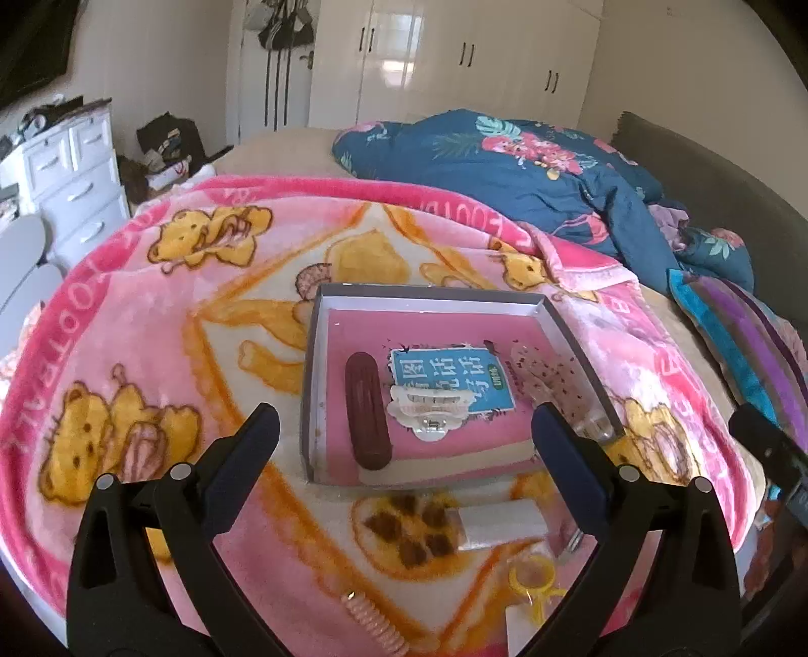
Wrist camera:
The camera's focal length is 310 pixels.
The grey tray at pixel <312, 354> doesn't move. Which way, right or left, does the white packet need to travel in the image to reach it?
left
What displacement of the blue card at pixel <449, 379>, in camera-frame left/right, up/down and forward/back, would make it coincide with the brown hair clip at pixel <366, 410>? Answer in mm.
79 mm to the left; 20 mm down; 44 mm back
Consider the sheer speckled bow. Is the grey tray at pixel <312, 354> to its right or its left in the image?
left
Taking the grey tray at pixel <312, 354> as the reference, is the white packet farther or closer from the camera's point of view?
closer
From this view, does the brown hair clip appear narrower than 20 mm?
nope
